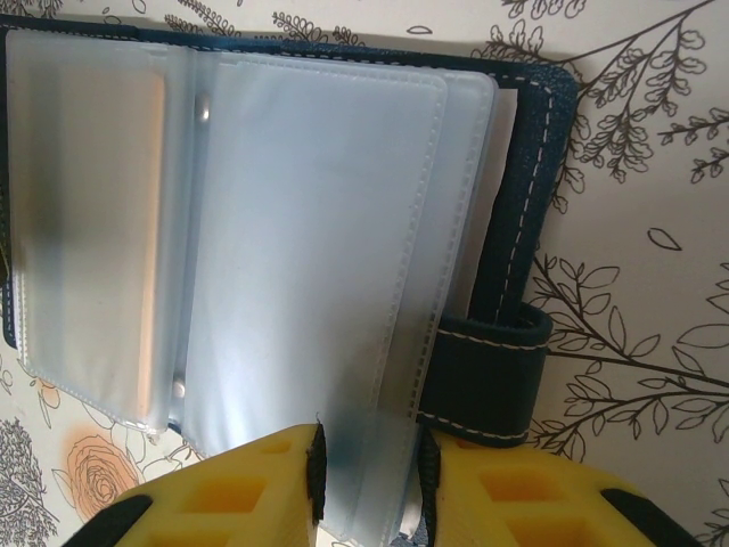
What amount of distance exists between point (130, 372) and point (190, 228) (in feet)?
0.148

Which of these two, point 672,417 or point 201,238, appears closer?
point 672,417

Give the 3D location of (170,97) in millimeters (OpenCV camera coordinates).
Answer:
(-43, -38, 97)

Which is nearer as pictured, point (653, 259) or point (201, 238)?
point (653, 259)

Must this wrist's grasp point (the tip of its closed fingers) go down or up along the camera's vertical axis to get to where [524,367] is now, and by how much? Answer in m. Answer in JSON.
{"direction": "up", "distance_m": 0.020}

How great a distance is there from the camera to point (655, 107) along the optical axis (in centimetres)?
7.2

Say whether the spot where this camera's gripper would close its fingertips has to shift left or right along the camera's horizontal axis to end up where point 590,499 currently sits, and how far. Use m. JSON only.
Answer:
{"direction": "right", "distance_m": 0.029}

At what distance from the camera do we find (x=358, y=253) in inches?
3.29

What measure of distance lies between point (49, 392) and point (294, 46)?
14.3cm

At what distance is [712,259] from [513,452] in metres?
0.046

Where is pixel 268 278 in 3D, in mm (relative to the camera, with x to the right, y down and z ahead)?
(-21, 1, 95)

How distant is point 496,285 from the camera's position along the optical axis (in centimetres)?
7.7

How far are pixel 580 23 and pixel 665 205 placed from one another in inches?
1.34

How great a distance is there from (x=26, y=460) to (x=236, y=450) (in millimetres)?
144

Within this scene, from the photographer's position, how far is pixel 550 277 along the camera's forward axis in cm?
8.2

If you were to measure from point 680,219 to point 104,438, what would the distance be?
168mm

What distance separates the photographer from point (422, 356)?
0.079m

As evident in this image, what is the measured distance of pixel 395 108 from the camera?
0.077m

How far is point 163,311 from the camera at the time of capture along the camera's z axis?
4.29 inches

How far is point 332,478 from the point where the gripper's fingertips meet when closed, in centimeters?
1.2

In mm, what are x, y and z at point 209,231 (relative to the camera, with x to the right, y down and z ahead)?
(-36, -9, 101)

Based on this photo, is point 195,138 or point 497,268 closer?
point 497,268

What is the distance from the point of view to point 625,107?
2.90 inches

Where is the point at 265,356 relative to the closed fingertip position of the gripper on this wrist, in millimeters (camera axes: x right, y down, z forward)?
(-24, -17, 5)

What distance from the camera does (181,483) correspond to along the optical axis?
65mm
